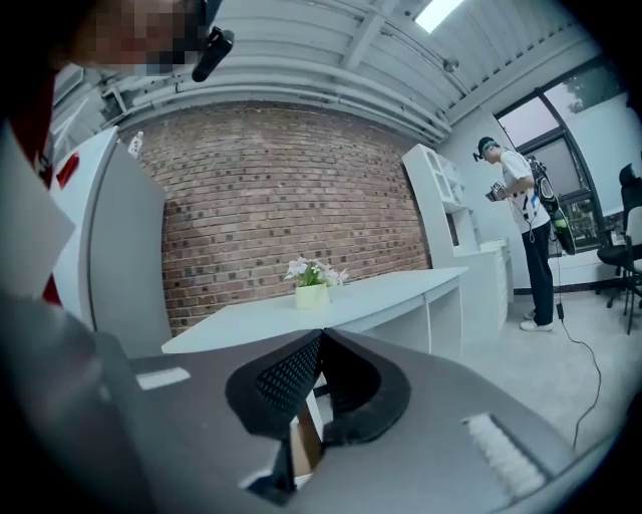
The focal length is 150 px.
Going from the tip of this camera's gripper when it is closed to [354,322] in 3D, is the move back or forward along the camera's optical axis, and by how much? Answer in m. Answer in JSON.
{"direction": "forward", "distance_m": 0.257}

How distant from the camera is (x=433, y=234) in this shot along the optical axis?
1.206 metres

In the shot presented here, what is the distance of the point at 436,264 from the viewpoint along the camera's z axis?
121.2cm

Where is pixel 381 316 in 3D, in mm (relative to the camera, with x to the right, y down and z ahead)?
(168, 177, 403)

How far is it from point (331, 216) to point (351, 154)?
68.8cm

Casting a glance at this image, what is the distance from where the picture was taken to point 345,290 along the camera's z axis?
738 millimetres

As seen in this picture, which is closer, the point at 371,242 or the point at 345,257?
the point at 345,257

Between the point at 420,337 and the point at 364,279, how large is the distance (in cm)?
54.8

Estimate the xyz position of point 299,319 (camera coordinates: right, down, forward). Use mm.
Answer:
(-65, 174, 389)

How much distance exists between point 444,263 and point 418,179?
33.01 inches

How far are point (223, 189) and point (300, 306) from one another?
903 mm

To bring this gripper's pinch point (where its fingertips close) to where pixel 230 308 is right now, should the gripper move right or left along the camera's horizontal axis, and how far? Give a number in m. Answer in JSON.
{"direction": "left", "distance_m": 0.461}

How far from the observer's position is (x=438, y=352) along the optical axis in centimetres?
71.4

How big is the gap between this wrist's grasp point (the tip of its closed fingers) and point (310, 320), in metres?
0.289

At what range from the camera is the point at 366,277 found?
3.533 ft

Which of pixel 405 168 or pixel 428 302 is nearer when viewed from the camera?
pixel 428 302

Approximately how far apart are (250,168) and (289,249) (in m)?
0.645

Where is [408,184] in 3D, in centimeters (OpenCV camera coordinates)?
(91.6, -76.4, 140.9)

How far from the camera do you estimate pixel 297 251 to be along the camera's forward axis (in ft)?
3.101

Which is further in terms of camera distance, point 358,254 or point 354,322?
point 358,254

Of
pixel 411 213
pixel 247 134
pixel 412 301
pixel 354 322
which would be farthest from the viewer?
pixel 411 213

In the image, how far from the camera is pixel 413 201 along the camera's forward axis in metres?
1.391

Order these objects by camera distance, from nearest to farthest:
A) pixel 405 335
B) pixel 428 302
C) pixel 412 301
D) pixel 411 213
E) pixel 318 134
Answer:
pixel 412 301 → pixel 428 302 → pixel 405 335 → pixel 318 134 → pixel 411 213

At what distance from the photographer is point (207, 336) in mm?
301

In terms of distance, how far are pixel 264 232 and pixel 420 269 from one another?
4.484 ft

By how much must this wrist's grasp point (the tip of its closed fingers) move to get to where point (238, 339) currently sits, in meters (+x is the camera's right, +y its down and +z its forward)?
(-0.181, 0.134, 0.178)

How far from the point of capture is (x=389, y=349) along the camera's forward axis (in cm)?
7.3
